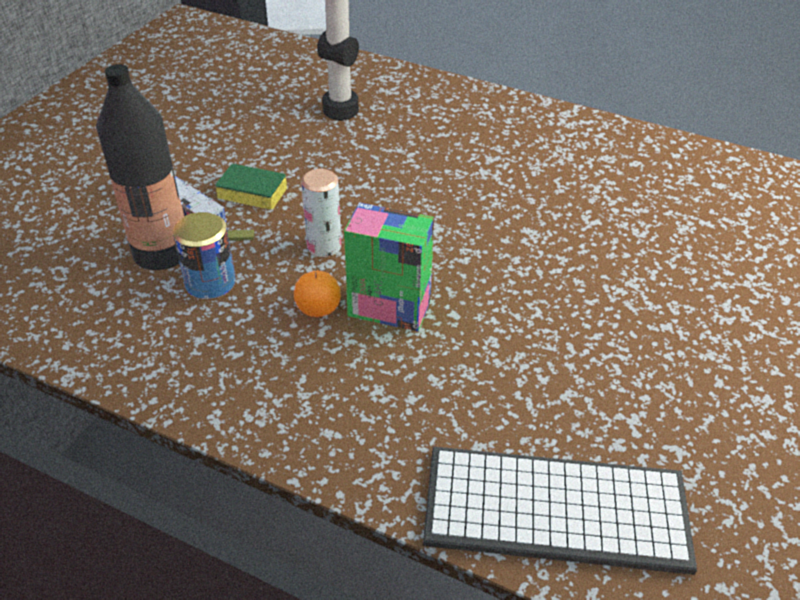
Weighing the box at [388, 266] against the plug at [240, 235] for camera distance, the nearer is the box.
Of pixel [743, 280] and pixel [422, 427], the one nearer the lens is pixel [422, 427].
From the viewpoint, pixel [303, 226] is farther than the bottle at [140, 171] by approximately 20 centimeters.
Pixel [139, 381] sits 111 centimeters from the camera.
The camera sees the can at [321, 212] at a depth of 122 centimeters.
